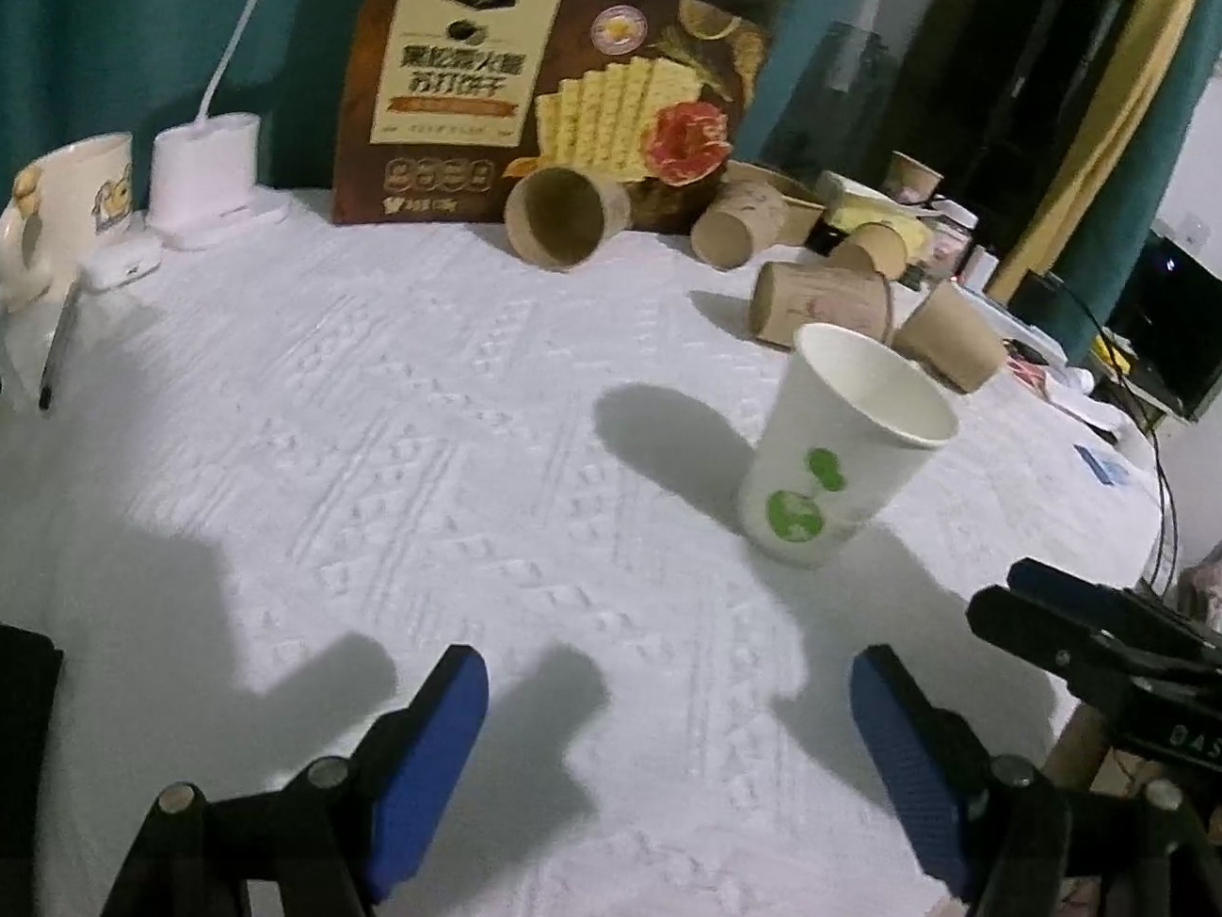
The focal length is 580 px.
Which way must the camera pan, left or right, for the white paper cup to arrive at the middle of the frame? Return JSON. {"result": "right"}
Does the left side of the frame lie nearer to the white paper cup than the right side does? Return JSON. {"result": "no"}
